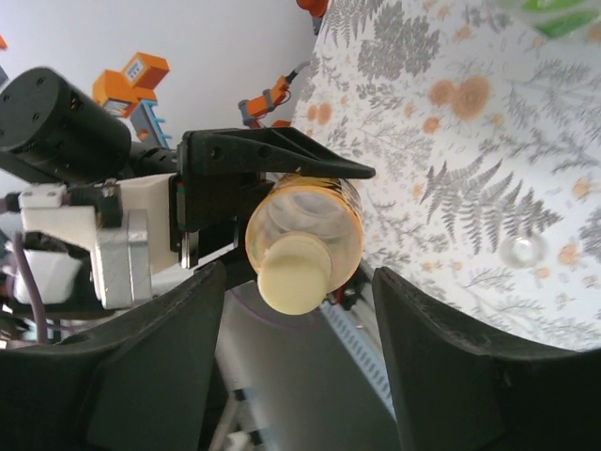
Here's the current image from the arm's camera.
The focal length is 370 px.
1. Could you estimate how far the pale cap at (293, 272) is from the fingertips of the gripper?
2 mm.
